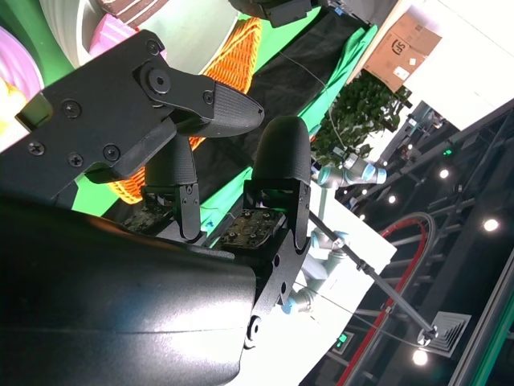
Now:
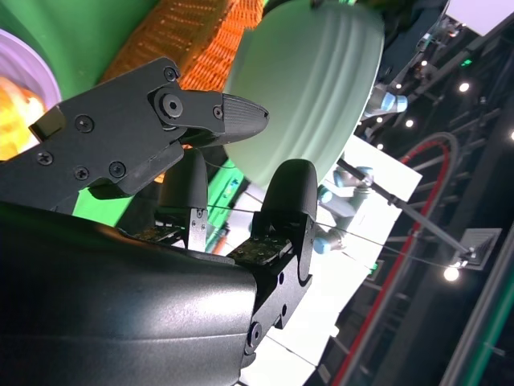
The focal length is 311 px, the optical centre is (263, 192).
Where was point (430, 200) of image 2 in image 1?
[404, 277]
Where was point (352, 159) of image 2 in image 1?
[330, 223]
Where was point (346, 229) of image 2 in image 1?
[317, 291]
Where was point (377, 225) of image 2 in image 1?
[349, 292]
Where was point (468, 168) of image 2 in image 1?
[443, 251]
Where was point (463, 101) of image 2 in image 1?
[443, 187]
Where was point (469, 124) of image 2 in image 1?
[446, 208]
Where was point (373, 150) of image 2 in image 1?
[353, 218]
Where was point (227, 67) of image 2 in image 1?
hidden
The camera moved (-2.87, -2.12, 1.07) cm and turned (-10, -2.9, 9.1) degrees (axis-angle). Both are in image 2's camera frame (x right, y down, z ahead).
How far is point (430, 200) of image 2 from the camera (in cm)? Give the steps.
Same point in image 1: (404, 277)
Lens distortion: small
Without the rotation = (404, 277) rotated by (10, 2.9, -9.1) degrees = (427, 198)
Shift in x = 427 - 430 = -3 px, too small to triangulate
Estimated depth: about 454.5 cm
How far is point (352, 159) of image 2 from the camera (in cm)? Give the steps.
Same point in image 1: (330, 223)
Lens distortion: small
Without the rotation = (330, 223) rotated by (10, 2.9, -9.1) degrees = (347, 156)
Shift in x = 347 - 352 = -5 px, too small to triangulate
Estimated depth: about 208.4 cm
